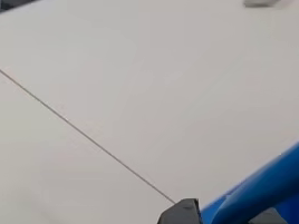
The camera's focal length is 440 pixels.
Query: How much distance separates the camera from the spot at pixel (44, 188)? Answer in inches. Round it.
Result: 14 in, roughly.
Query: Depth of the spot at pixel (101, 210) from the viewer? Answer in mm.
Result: That's 332 mm.
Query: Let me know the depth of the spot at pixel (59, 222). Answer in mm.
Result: The camera is 326 mm from the spot at pixel (59, 222).
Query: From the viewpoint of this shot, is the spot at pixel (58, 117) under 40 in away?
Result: yes
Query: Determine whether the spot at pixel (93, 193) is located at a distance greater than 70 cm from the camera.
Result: no
